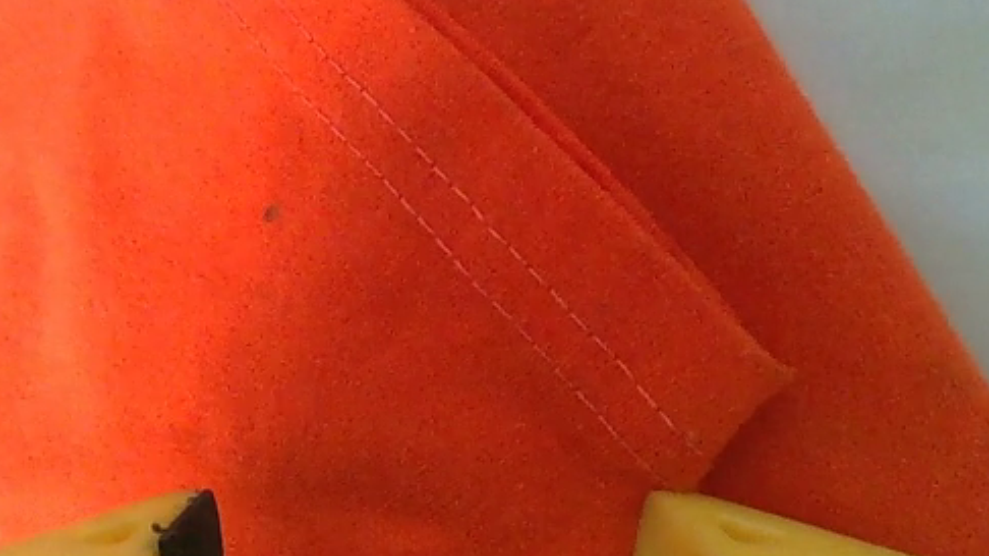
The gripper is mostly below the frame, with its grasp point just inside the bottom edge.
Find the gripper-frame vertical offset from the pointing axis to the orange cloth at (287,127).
Up 39mm
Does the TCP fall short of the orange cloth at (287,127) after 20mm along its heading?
Yep
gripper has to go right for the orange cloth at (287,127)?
Nope
